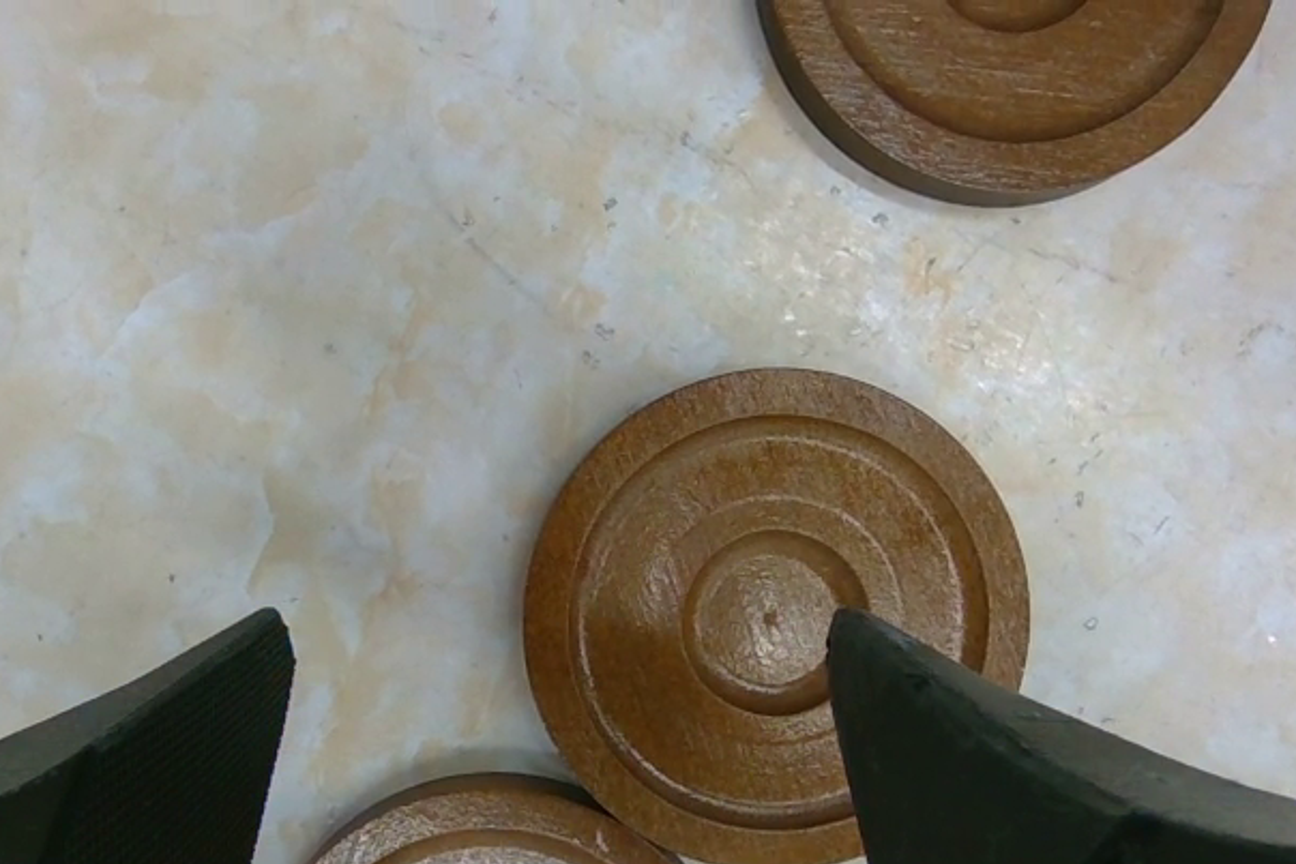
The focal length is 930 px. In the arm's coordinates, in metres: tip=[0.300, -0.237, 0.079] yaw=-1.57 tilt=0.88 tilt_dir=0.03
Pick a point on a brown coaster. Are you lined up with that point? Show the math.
Brown coaster: pixel (779, 502)
Where the gripper would land if lowered straight down: (567, 605)
Error right in the picture ≈ 0.046 m
Error up in the picture ≈ 0.023 m
Picture right, in the arm's axes = (cos(yaw), sin(yaw)) = (cos(-1.57), sin(-1.57)) = (0.001, -1.000)
Picture up, in the arm's axes = (-sin(yaw), cos(yaw)) = (1.000, 0.001)
Move = error right * picture right + error up * picture up = 0.046 * (0.001, -1.000) + 0.023 * (1.000, 0.001) = (0.023, -0.046) m
New position = tip + move = (0.300, -0.237) + (0.023, -0.046) = (0.323, -0.283) m
Distance to move = sqrt(0.023^2 + (-0.046)^2) = 0.051 m
Lined up (within 0.02 m)? 0.051 >= 0.02, so no
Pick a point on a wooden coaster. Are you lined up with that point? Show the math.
Wooden coaster: pixel (994, 101)
Where the gripper would land if lowered straight down: (567, 605)
Error right in the picture ≈ 0.091 m
Error up in the picture ≈ 0.108 m
Picture right, in the arm's axes = (cos(yaw), sin(yaw)) = (cos(-1.57), sin(-1.57)) = (0.001, -1.000)
Picture up, in the arm's axes = (-sin(yaw), cos(yaw)) = (1.000, 0.001)
Move = error right * picture right + error up * picture up = 0.091 * (0.001, -1.000) + 0.108 * (1.000, 0.001) = (0.108, -0.091) m
New position = tip + move = (0.300, -0.237) + (0.108, -0.091) = (0.408, -0.328) m
Distance to move = sqrt(0.108^2 + (-0.091)^2) = 0.141 m
Lined up (within 0.02 m)? 0.141 >= 0.02, so no
